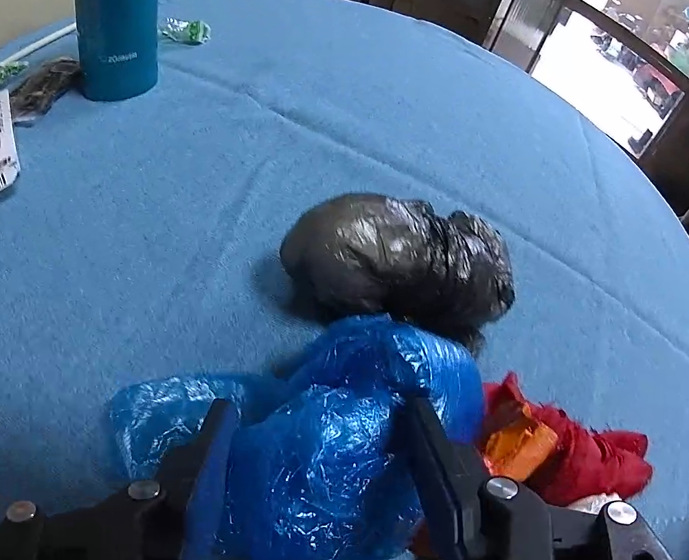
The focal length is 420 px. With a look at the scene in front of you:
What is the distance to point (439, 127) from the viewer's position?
1.120 ft

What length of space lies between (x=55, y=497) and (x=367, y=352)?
0.129 meters

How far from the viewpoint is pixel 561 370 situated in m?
0.215

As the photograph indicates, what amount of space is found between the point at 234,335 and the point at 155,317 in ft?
0.121

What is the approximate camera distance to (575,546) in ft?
0.202

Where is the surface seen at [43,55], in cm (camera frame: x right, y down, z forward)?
(-28.8, -22.7, 29.2)

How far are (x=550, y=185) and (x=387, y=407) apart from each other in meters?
0.309

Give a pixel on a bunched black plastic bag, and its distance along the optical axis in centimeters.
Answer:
[400,258], 16.7 centimeters

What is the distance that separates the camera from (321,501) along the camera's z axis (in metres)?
0.096

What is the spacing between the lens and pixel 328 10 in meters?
0.491

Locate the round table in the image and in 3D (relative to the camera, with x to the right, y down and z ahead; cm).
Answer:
(386, 119), at (3.5, -13.0, 32.5)

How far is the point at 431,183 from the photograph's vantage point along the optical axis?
0.285 m

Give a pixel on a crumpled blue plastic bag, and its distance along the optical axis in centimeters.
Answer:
[337, 448], 10.1 centimeters

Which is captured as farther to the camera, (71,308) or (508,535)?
(71,308)

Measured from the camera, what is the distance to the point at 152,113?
262 mm

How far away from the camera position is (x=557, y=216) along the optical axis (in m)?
0.311

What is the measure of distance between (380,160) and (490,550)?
0.847 feet

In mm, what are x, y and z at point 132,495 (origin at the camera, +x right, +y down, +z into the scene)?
(-41, 42, 68)

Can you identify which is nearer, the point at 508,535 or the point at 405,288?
the point at 508,535

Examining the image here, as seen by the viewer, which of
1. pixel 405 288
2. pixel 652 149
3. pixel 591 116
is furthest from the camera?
pixel 591 116
